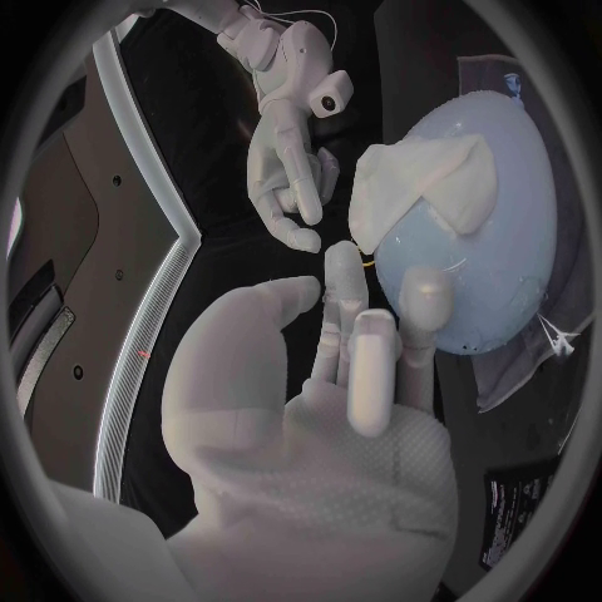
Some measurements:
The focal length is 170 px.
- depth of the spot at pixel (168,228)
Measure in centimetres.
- I'd say 111.8 cm.
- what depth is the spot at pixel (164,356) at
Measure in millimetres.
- That's 939 mm.
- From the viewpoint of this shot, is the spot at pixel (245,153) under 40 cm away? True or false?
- false
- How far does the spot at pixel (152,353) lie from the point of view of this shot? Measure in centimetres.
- 100.2 cm.
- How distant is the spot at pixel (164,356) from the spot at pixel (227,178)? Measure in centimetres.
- 111.0 cm
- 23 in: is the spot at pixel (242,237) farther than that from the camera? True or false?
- true
